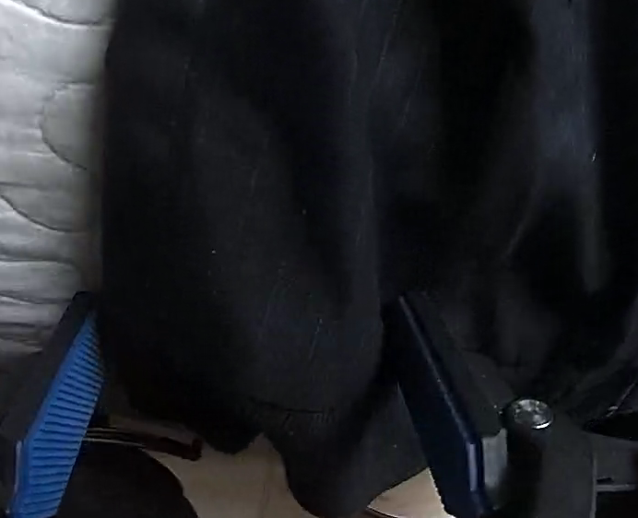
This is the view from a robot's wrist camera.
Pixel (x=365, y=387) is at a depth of 12.0 cm.
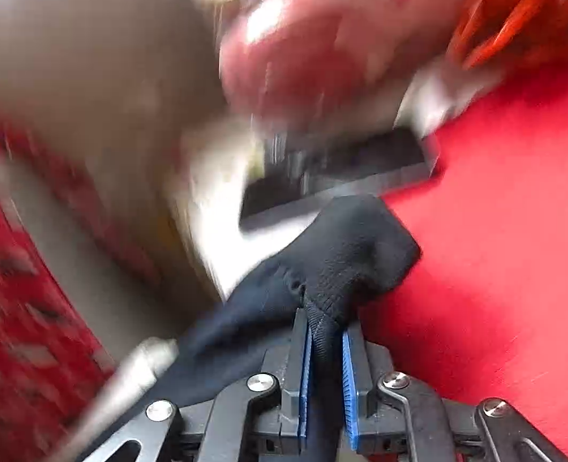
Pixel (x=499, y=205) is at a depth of 15.0 cm.
